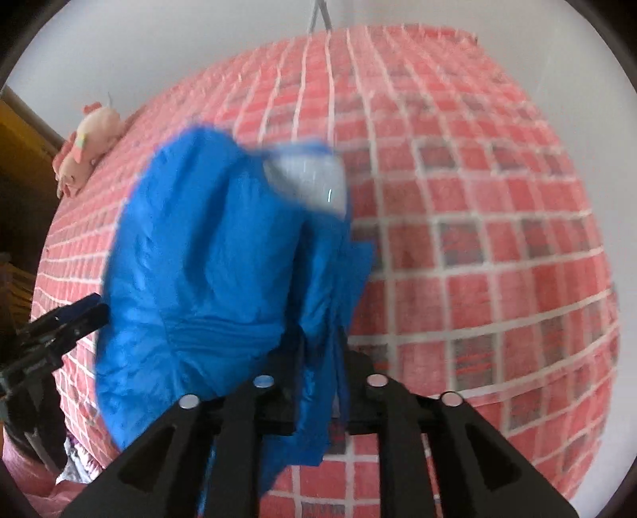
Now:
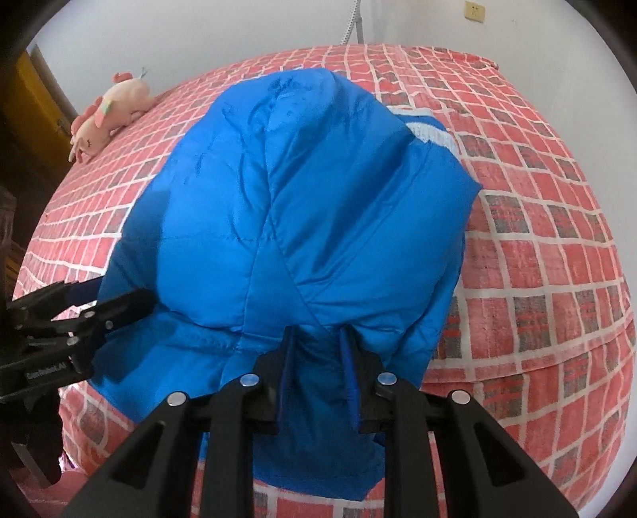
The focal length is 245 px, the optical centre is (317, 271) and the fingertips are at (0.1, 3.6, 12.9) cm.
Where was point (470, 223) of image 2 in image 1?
[414, 260]
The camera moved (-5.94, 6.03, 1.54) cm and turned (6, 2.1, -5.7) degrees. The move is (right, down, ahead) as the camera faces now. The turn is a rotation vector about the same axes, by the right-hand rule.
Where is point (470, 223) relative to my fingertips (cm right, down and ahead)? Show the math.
Match in image 1: (414, 260)
Lens distortion: too large to triangulate
Estimated depth ~ 17.9 cm
Right of the camera ~ 13.2 cm
Down from the camera ~ -4.1 cm
Offset = (right, down, depth) - fingertips = (13.2, -4.1, 17.9) - (0.1, 3.6, 12.9) = (13.1, -7.7, 5.0) cm
Would the fingertips close on that exact spot? no
